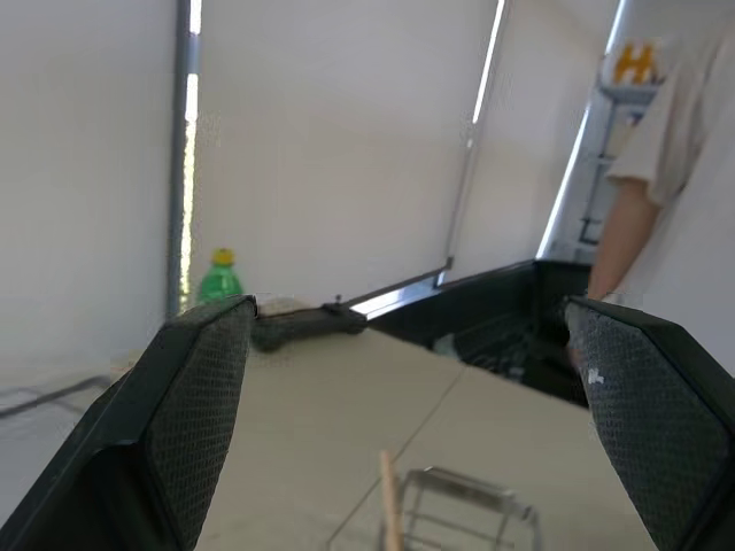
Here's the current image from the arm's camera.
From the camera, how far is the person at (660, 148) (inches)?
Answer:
31.2
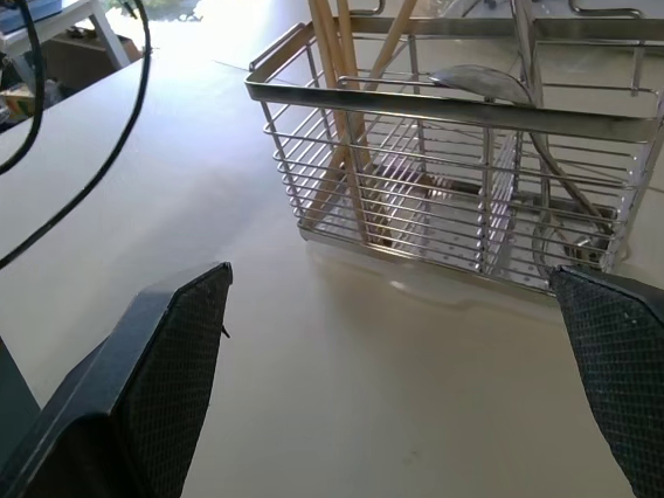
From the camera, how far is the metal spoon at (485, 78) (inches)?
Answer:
7.5
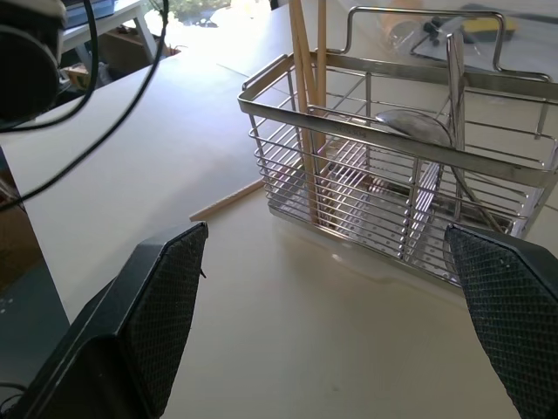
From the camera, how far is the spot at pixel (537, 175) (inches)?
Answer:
6.5
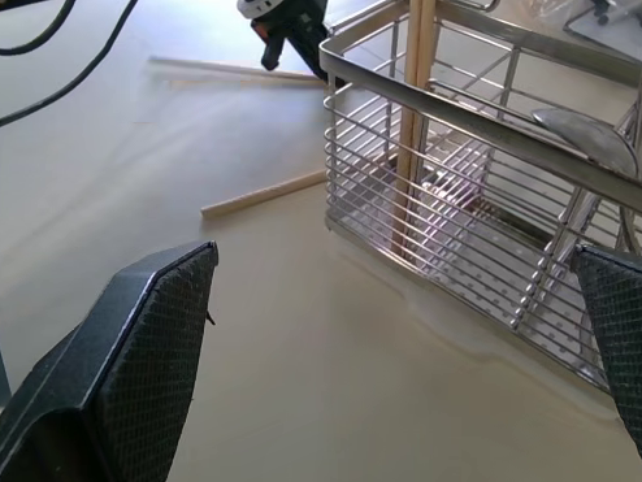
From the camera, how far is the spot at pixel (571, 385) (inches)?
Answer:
10.8
